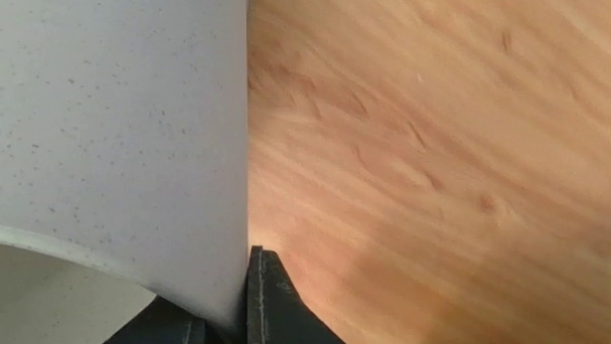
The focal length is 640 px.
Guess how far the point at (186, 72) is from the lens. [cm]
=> 12.1
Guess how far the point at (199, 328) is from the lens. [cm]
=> 9.3
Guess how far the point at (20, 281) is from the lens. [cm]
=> 14.7
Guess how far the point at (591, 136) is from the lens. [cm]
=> 34.9
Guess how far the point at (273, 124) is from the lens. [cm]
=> 32.5
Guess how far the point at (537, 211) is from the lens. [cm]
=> 35.4
